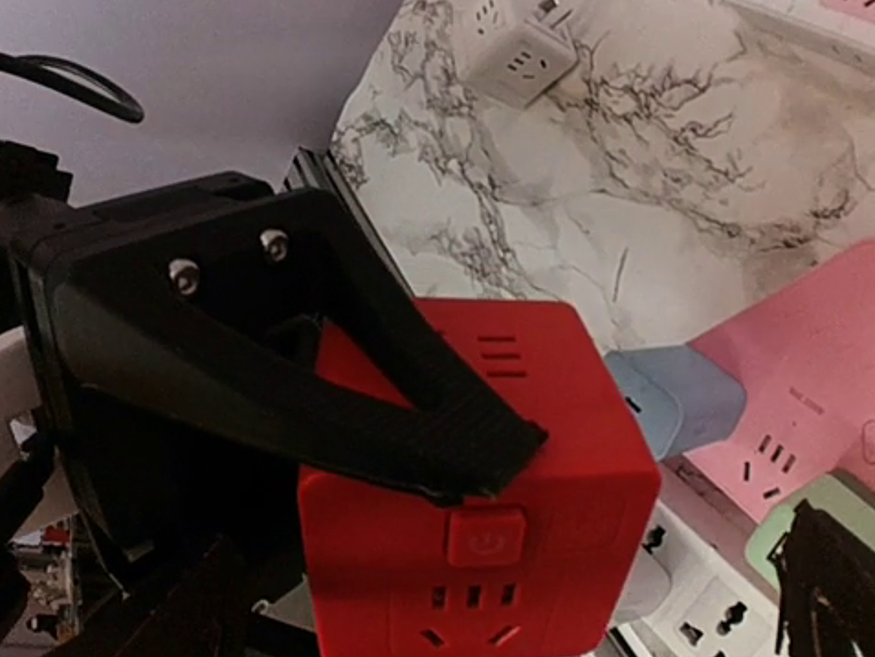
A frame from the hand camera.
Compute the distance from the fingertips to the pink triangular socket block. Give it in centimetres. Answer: 15.3 centimetres
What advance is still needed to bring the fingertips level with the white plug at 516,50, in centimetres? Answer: 32.0 centimetres
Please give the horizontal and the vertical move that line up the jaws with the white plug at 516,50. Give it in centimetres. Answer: right 1.1 centimetres / up 3.6 centimetres
